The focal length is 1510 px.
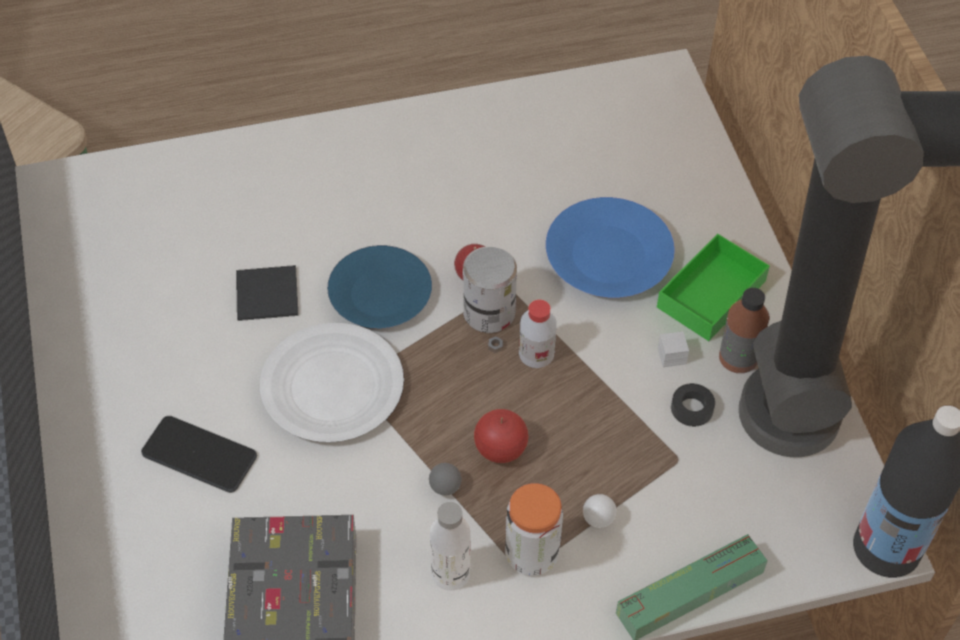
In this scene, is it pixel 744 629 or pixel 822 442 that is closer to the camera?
pixel 822 442

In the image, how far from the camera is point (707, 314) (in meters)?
2.153

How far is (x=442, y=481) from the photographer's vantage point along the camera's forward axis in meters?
1.946

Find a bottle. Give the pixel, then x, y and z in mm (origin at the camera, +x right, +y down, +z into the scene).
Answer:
(450, 548), at (-35, 274, 1809)

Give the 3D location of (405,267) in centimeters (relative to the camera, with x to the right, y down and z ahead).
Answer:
(-10.8, -7.6, 218.9)

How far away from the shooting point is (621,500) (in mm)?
1975

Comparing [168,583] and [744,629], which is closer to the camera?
[168,583]

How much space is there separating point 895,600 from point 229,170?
118.3cm

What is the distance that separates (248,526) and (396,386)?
0.299 metres

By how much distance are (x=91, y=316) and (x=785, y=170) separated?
1.051m

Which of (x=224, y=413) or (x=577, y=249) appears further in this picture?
(x=577, y=249)

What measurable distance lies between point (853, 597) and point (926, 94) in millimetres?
675

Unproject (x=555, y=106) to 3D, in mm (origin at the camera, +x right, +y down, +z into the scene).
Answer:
(120, -340, 2397)

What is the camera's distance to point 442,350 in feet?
6.936

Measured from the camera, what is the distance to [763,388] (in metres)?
2.041

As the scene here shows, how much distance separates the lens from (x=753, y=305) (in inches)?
78.36

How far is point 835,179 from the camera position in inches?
61.88

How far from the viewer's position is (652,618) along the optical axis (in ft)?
6.035
